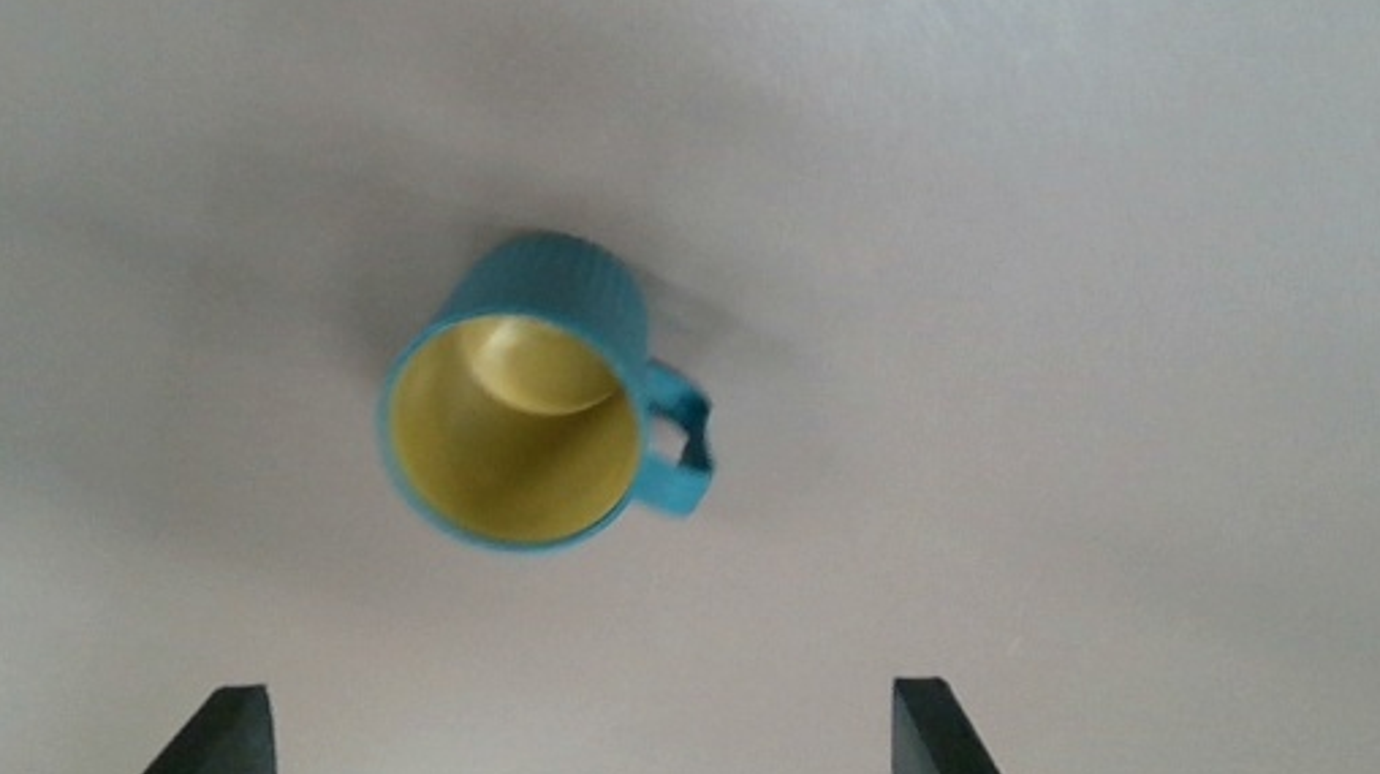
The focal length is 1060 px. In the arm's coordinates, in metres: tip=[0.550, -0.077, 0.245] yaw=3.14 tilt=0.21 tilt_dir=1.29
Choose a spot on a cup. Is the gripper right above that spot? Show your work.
Cup: at (517, 433)
Where the gripper would land: (655, 271)
Gap right in the image: about -0.053 m
Gap up in the image: about -0.060 m
Image right, in the arm's axes = (cos(yaw), sin(yaw)) = (cos(3.14), sin(3.14)) = (-1.000, 0.002)
Image up, in the arm's axes = (-sin(yaw), cos(yaw)) = (-0.002, -1.000)
Move = gap right * image right + gap up * image up = -0.053 * (-1.000, 0.002) + (-0.060) * (-0.002, -1.000) = (0.053, 0.060) m
New position = tip + move = (0.550, -0.077) + (0.053, 0.060) = (0.603, -0.017) m
Length of the move = sqrt(0.053^2 + 0.060^2) = 0.080 m
Lined up (within 0.02 m)? 0.080 >= 0.02, so no
